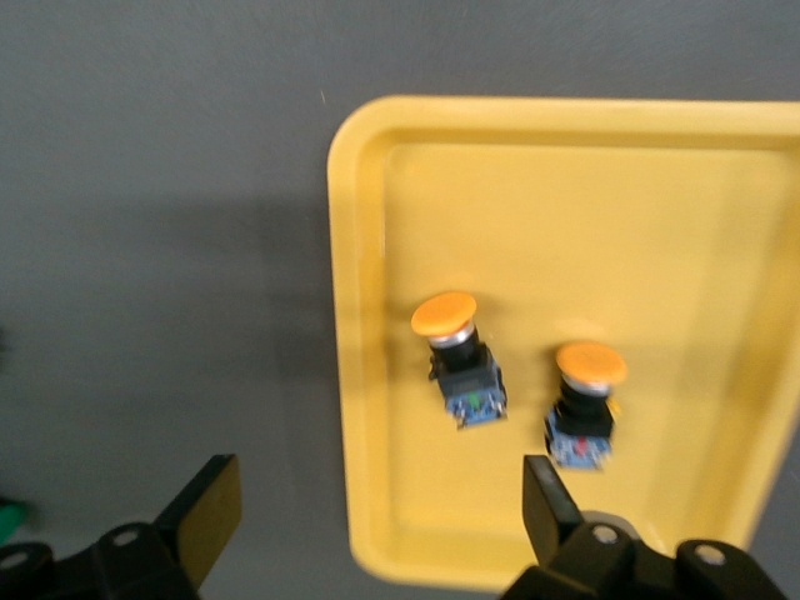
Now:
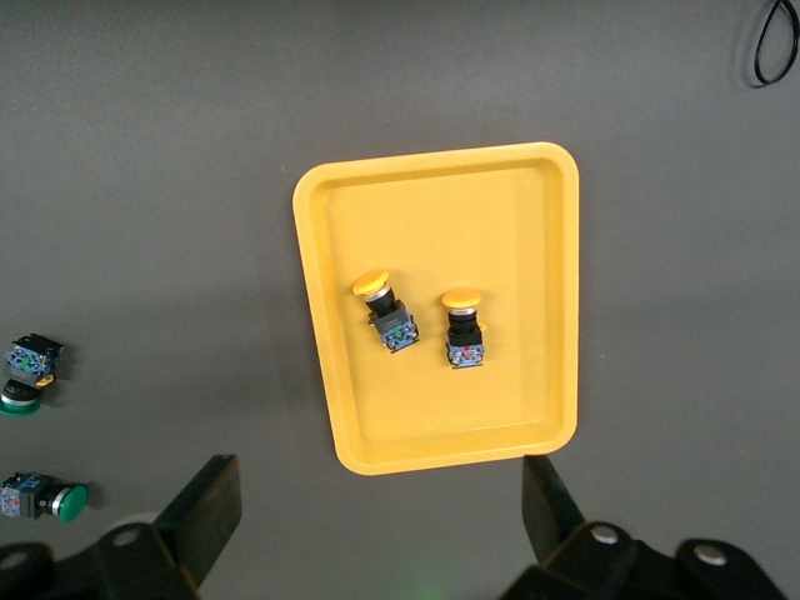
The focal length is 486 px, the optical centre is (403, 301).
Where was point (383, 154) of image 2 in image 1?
[501, 92]
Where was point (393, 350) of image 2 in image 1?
[461, 424]
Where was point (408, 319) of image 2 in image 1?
[494, 381]
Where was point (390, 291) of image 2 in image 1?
[474, 335]
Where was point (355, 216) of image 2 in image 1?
[434, 197]
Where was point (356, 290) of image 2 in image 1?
[418, 326]
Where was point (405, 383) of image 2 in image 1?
[468, 460]
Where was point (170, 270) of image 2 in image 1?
[134, 241]
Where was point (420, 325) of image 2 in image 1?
[511, 387]
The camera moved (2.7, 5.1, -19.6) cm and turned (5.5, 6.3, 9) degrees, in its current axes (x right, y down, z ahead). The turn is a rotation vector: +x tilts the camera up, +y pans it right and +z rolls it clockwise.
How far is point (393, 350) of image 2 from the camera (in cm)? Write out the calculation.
Same point in image 1: (461, 424)
Lens distortion: small
With the camera's turn undone = (461, 424) rotated by (-5.5, -6.3, -9) degrees = (431, 467)
Shift in y = 467 - 350 = 117 px
Pixels from centre = 467 - 301 = 166 px
Depth = (focal length * move down - pixels from centre * move ahead) / shift = (486 * 5.1 - 166 * (-19.6)) / 117 = (2478.6 - (-3253.6)) / 117 = 5732.2 / 117 = 49.0 cm
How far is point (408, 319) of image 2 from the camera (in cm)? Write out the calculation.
Same point in image 1: (494, 381)
Lens distortion: small
With the camera's turn undone = (494, 381) rotated by (-5.5, -6.3, -9) degrees = (456, 417)
Shift in y = 417 - 319 = 98 px
Pixels from centre = 417 - 301 = 116 px
Depth = (focal length * move down - pixels from centre * move ahead) / shift = (486 * 5.1 - 116 * (-19.6)) / 98 = (2478.6 - (-2273.6)) / 98 = 4752.2 / 98 = 48.5 cm
